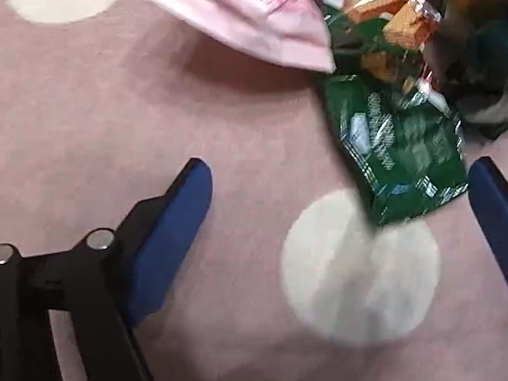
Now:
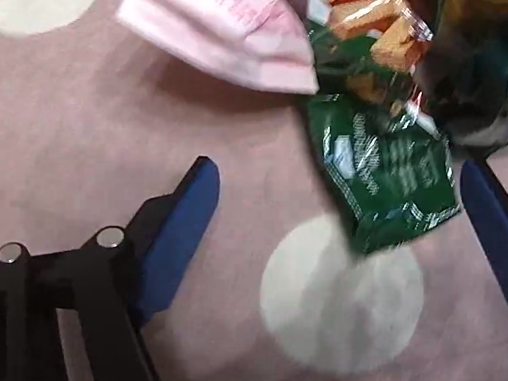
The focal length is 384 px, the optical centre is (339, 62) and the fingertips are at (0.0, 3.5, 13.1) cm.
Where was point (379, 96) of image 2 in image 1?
[391, 74]
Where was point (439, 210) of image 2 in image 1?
[452, 186]
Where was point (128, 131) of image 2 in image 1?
[157, 112]
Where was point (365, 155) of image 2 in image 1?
[380, 132]
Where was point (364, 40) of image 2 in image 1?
[377, 21]
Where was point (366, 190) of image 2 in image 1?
[382, 166]
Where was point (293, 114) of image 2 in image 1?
[312, 95]
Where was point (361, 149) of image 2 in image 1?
[376, 126]
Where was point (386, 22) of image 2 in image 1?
[396, 5]
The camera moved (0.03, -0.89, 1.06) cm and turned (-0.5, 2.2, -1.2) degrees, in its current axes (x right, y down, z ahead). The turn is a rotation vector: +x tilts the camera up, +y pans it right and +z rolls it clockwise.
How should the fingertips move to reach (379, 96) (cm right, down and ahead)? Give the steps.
Match in image 1: (391, 74)
Lens distortion: small
Corrected for the turn = (391, 74) rotated by (0.5, -2.2, 1.2) degrees = (376, 72)
Disparity in y = 72 - 96 = -24 px
Pixels from centre = 72 - 62 = 10 px
Depth = (focal length * move down - pixels from centre * move ahead) / disparity = (384 * (-0.89) - 10 * 1.06) / (-24) = (-341.76 - 10.6) / (-24) = -352.36 / (-24) = 14.7 cm
Right of the camera = (x - centre x) * depth / focal length = (379 - 339) * 14.7 / 384 = 1.5 cm
Down from the camera = (y - centre y) * depth / focal length = (96 - 62) * 14.7 / 384 = 1.3 cm
From the fingertips = (right, down, depth) - fingertips = (1.5, 1.3, 14.7) - (0.0, 3.5, 13.1) = (1.5, -2.2, 1.6) cm
Would closing now pinch that exact spot? no
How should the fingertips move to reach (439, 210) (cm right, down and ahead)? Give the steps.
Match in image 1: (452, 186)
Lens distortion: too large to triangulate
Depth: about 15.7 cm
Right of the camera: about 4.4 cm
Down from the camera: about 6.6 cm
From the fingertips = (right, down, depth) - fingertips = (4.4, 6.6, 15.7) - (0.0, 3.5, 13.1) = (4.4, 3.1, 2.6) cm
Would closing now pinch that exact spot? no
